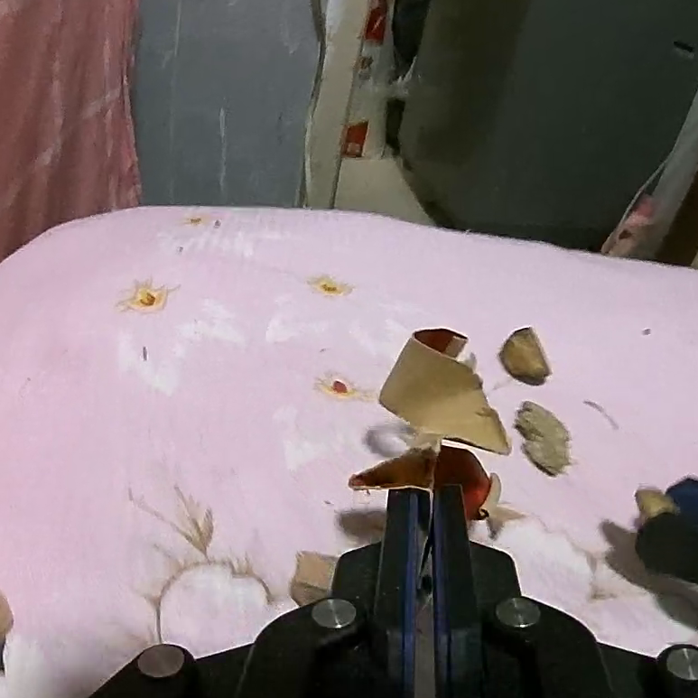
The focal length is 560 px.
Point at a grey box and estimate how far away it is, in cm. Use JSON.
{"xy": [559, 60], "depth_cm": 93.1}
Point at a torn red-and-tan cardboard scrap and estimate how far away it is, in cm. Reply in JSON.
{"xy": [443, 405], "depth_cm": 13.6}
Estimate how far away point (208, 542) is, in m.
0.122
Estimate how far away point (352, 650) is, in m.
0.074
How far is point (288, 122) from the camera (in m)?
0.577
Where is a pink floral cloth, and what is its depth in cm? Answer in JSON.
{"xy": [71, 404], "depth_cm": 13.7}
